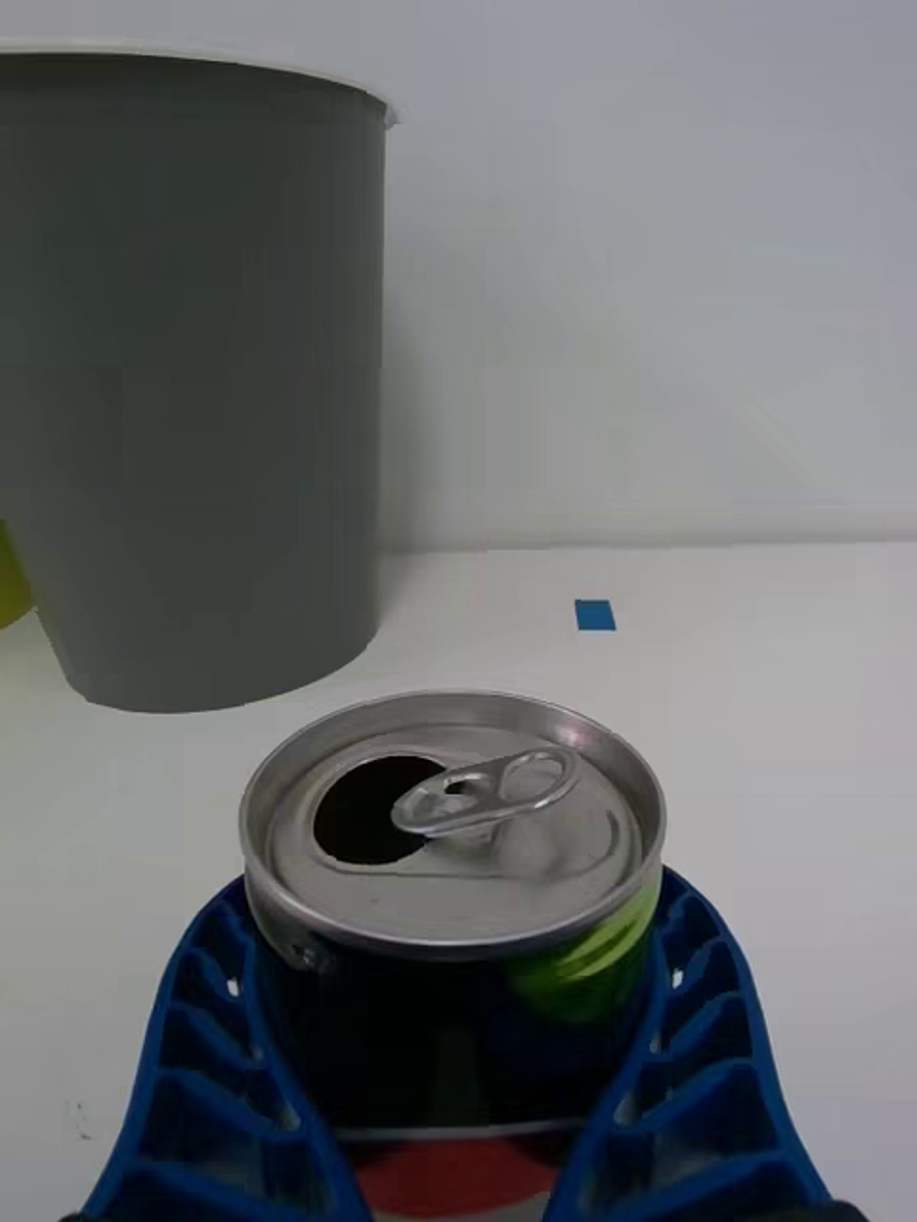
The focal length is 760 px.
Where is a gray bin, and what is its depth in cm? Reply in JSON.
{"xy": [191, 312], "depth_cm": 24.7}
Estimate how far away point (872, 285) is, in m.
0.413
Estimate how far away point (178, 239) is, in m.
0.235
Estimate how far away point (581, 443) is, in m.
0.457
